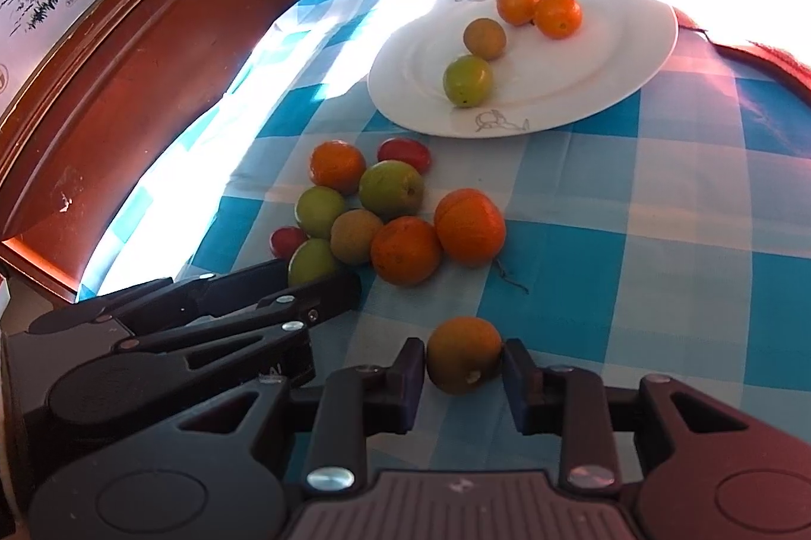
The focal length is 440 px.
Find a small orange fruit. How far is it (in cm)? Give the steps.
Location: (465, 354)
Edges: (465, 316), (465, 393)
Size in the image = 393 − 316 = 77 px
Physical size ≈ 2.5 cm
Depth = focal length × physical size / size in the image = 440 × 2.5 / 77 = 14.3 cm
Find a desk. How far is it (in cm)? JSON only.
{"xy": [704, 226], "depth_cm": 17.0}
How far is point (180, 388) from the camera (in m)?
0.09
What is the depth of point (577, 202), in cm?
19.6
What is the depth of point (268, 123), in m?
0.33
